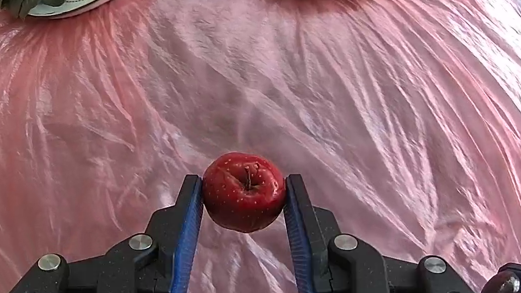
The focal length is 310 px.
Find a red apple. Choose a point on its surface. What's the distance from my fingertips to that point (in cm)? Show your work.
Where the fingertips would meet: pixel (239, 184), depth ≈ 13.1 cm
Red apple: pixel (244, 192), depth ≈ 10.2 cm
Forward = object depth − fingertip depth = 10.2 − 13.1 = -2.9 cm
Right of the fingertips ≈ 0.2 cm
Down from the fingertips ≈ -0.5 cm
Total distance = √(forward² + right² + down²) = √((-2.9)² + 0.2² + (-0.5)²) = 2.9 cm
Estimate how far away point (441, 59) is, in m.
0.22
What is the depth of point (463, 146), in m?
0.18
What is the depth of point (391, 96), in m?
0.20
